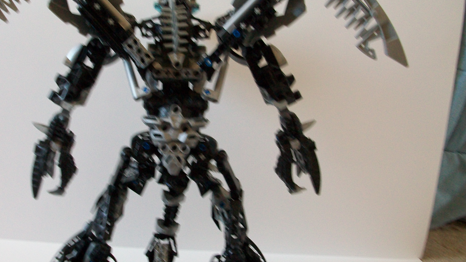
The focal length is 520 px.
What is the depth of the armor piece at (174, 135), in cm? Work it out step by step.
Opposite edges: (149, 115), (176, 175)
True size: about 5.2 cm
Apparent size = sqrt((176 - 149)^2 + (175 - 115)^2) = 66 px
Depth = focal length * true size / apparent size = 520 * 5.2 / 66 = 41.0 cm
